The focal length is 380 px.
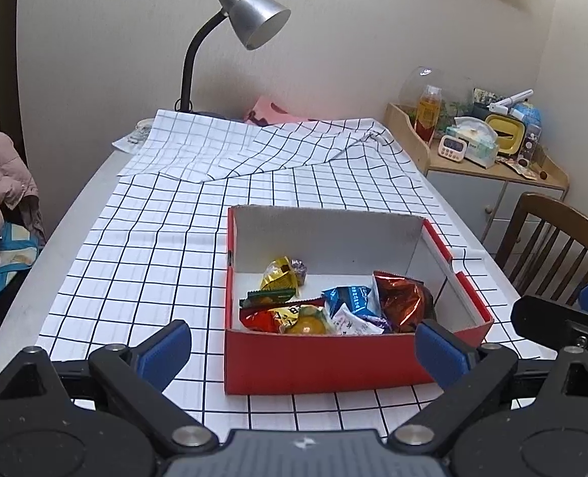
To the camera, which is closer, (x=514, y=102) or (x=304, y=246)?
(x=304, y=246)

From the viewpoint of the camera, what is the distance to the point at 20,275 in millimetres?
829

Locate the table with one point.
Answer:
(70, 220)

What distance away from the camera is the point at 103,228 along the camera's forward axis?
0.572m

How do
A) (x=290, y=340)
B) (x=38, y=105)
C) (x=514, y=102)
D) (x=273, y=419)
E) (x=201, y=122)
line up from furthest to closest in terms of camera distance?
1. (x=514, y=102)
2. (x=38, y=105)
3. (x=201, y=122)
4. (x=273, y=419)
5. (x=290, y=340)

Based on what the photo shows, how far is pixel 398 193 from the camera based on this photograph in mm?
826

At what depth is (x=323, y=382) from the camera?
1.214 feet

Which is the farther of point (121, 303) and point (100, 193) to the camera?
point (100, 193)

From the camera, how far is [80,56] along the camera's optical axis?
0.945 m

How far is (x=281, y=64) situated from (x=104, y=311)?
909mm

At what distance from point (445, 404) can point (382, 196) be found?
763 mm

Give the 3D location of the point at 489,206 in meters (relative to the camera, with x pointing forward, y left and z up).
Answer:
(1.036, -0.589, 0.095)

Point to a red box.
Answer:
(322,364)

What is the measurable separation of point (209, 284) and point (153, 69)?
32.59 inches

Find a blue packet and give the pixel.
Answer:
(351,295)

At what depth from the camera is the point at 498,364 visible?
81mm

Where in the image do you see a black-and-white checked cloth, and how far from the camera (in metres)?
[186, 210], 0.651 metres

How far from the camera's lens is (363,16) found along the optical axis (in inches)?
39.47

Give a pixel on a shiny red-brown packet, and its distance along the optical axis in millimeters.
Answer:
(402,304), 440 millimeters

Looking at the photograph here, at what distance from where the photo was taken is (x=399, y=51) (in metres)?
1.072

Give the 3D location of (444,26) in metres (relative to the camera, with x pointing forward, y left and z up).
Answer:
(1.030, -0.487, 0.693)

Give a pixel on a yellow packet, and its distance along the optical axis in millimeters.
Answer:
(280, 274), 486 millimeters

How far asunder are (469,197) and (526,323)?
37.58 inches
